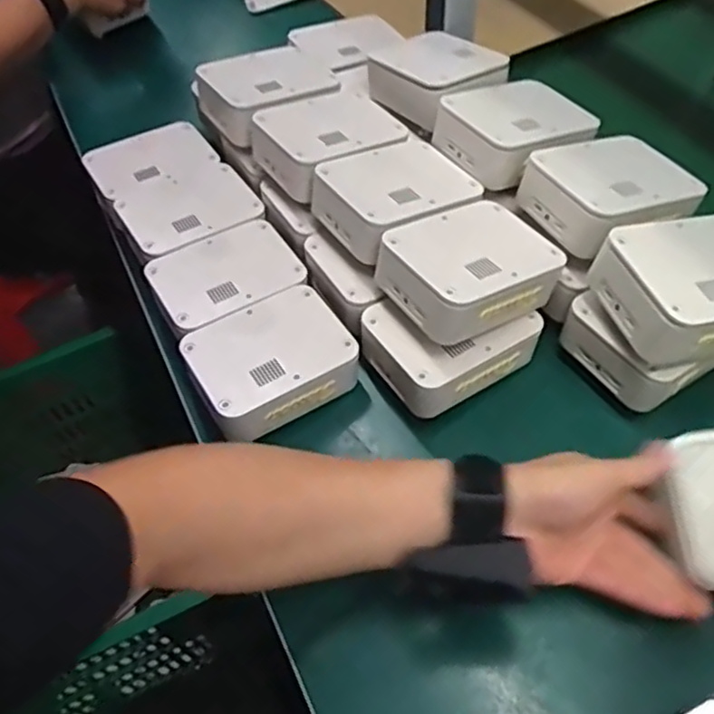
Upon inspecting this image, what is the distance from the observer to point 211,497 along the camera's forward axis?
40.8 cm

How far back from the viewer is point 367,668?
483 millimetres

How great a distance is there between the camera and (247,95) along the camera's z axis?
64.3 centimetres

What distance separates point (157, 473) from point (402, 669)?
23.4 cm

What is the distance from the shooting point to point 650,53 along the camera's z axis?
829mm

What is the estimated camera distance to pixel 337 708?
18.55 inches

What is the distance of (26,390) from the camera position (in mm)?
1055

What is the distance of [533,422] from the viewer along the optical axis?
61.9cm

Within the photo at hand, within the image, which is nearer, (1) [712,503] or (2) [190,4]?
(1) [712,503]

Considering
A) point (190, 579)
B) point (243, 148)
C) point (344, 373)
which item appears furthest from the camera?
point (243, 148)

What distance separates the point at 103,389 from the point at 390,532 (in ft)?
2.736

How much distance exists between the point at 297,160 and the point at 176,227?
0.471 ft

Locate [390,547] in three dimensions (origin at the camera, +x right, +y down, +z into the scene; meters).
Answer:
(0.020, 0.117, 0.406)

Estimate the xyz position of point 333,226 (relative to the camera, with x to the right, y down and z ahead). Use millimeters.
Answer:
(-20, -114, 572)

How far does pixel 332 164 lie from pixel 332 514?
31.6cm

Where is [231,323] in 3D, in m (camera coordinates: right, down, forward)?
(-0.107, -0.028, 0.564)

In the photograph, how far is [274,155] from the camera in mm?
612

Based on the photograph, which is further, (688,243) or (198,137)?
(198,137)

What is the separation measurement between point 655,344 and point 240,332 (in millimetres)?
324

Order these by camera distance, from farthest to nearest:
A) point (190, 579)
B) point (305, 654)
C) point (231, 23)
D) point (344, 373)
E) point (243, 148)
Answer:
point (231, 23) → point (243, 148) → point (344, 373) → point (305, 654) → point (190, 579)

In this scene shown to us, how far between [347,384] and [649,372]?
0.777 feet

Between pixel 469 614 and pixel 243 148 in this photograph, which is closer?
pixel 469 614

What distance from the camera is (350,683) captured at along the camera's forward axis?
478mm
